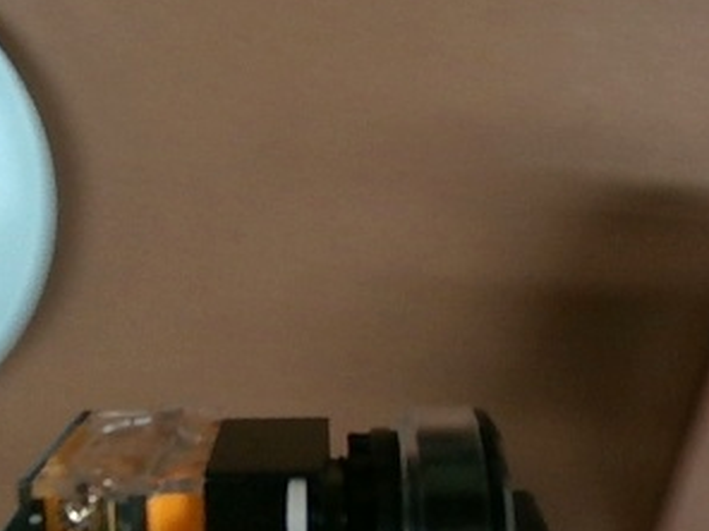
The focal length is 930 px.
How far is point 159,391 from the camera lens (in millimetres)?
369

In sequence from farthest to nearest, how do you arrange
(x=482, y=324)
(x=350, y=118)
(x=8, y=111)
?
(x=482, y=324) → (x=350, y=118) → (x=8, y=111)

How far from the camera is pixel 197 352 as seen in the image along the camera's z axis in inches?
14.46

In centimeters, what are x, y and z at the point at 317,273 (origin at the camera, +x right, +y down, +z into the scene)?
(-1.5, 0.3, 36.7)

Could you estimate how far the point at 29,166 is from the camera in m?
0.330

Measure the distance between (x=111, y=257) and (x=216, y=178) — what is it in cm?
5.1

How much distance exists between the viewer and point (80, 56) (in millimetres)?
338

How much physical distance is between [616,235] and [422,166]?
8.6cm

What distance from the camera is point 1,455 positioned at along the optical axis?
0.366m

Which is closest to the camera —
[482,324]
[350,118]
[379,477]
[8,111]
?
[379,477]

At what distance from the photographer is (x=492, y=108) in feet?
1.185

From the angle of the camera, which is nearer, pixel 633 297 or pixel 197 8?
pixel 197 8

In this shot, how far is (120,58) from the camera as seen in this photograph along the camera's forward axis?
34.0 cm

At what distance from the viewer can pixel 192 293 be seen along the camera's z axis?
0.362m

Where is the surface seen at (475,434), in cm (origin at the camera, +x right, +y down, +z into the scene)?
(1.8, 2.4, 13.8)

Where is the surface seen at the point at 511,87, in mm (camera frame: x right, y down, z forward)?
(61, -70, 361)

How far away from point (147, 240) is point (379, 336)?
9.9 cm

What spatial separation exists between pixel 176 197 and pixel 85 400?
0.088 meters

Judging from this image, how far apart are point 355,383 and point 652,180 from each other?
0.478ft

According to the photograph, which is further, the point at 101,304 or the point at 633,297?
the point at 633,297

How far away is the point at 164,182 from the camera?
1.154ft

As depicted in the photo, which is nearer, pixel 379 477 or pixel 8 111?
pixel 379 477
